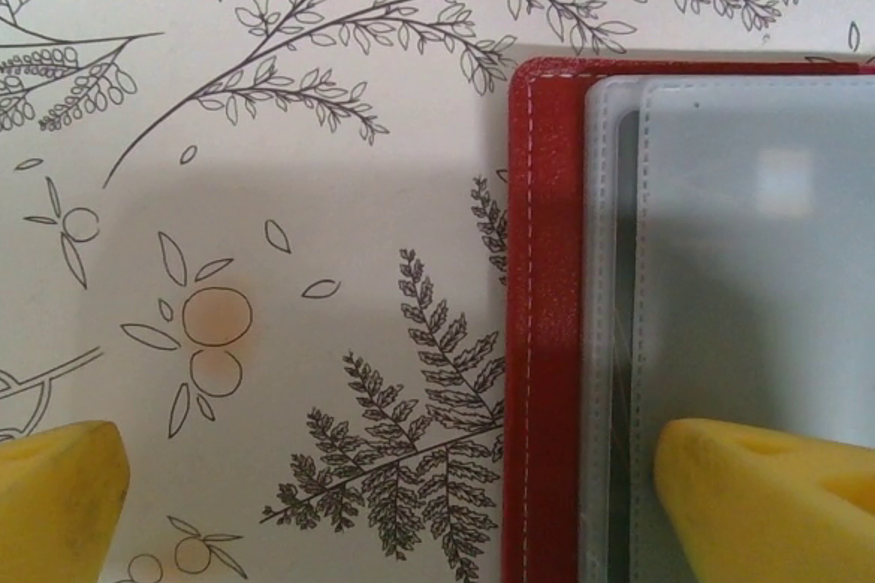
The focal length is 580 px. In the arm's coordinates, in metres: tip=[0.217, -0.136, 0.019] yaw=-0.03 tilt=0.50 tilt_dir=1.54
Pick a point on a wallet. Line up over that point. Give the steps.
Wallet: pixel (548, 322)
Going straight down, the gripper lands at: (412, 426)
Error right in the image ~ 0.022 m
Error up in the image ~ 0.019 m
Image right, in the arm's axes = (cos(yaw), sin(yaw)) = (cos(-0.03), sin(-0.03)) = (1.000, -0.030)
Image up, in the arm's axes = (-sin(yaw), cos(yaw)) = (0.030, 1.000)
Move = error right * image right + error up * image up = 0.022 * (1.000, -0.030) + 0.019 * (0.030, 1.000) = (0.023, 0.018) m
Target = tip + move = (0.217, -0.136) + (0.023, 0.018) = (0.240, -0.118) m
Distance to move = sqrt(0.023**2 + 0.018**2) = 0.029 m
Lined up already (within 0.02 m)? 0.029 >= 0.02, so no
